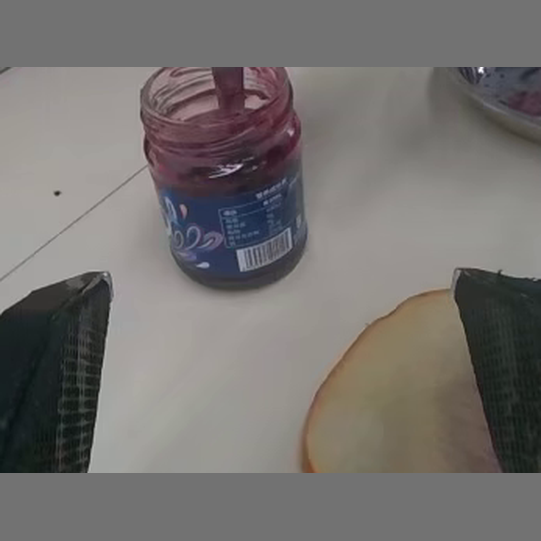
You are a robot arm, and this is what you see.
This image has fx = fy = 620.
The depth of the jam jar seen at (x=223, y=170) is 200 mm.
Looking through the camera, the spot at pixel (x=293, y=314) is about 237 mm away.
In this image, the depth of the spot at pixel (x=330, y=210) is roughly 274 mm.
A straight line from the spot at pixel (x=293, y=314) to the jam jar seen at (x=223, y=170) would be 66 mm long.
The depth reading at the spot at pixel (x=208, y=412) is 211 mm.
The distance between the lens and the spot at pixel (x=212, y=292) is 247 mm.
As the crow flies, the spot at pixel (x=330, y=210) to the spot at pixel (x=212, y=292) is 66 mm.
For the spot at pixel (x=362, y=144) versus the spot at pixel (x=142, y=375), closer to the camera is the spot at pixel (x=142, y=375).
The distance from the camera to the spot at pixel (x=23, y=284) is 259 mm.
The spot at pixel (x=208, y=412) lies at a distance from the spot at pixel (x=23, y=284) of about 106 mm.
